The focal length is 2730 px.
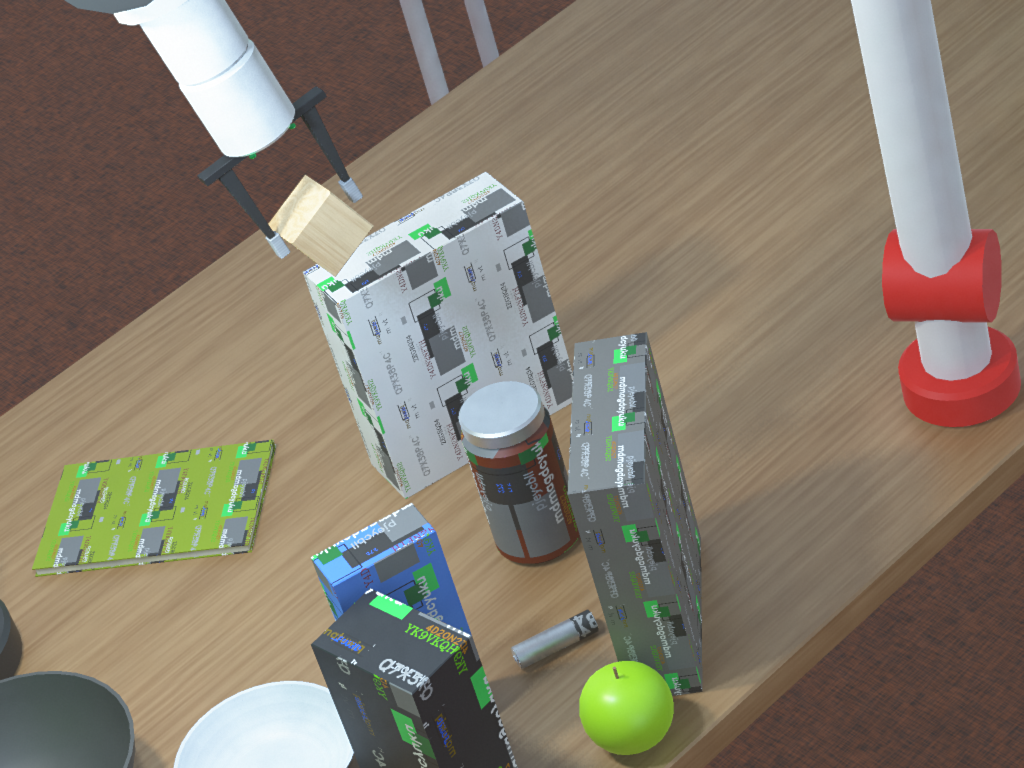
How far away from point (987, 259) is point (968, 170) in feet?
1.10

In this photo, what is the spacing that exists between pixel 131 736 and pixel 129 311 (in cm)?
195.3

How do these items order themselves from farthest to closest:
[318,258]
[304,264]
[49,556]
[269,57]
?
[269,57] → [304,264] → [49,556] → [318,258]

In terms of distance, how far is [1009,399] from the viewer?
211.1 cm

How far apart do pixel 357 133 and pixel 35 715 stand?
212.9 centimetres

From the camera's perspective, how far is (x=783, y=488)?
211.0cm

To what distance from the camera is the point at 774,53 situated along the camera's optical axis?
8.451 ft

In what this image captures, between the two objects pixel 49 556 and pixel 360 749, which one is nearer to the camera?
pixel 360 749

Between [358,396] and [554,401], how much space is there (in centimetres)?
17.2

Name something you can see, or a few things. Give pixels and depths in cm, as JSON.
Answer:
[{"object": "battery", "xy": [554, 639], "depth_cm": 201.9}, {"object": "book", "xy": [156, 508], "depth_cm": 225.7}]

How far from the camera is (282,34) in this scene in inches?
171.83

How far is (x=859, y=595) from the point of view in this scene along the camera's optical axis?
2.01 m

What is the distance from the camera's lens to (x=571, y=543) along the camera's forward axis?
2.11m

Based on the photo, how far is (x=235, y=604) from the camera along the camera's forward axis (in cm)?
215.7

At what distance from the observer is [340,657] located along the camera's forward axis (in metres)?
1.83

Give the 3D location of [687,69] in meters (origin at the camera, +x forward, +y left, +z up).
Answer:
(2.590, -0.167, 0.299)

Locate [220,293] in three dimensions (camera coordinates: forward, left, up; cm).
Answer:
(248.9, 26.6, 8.3)

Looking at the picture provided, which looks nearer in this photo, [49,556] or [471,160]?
[49,556]
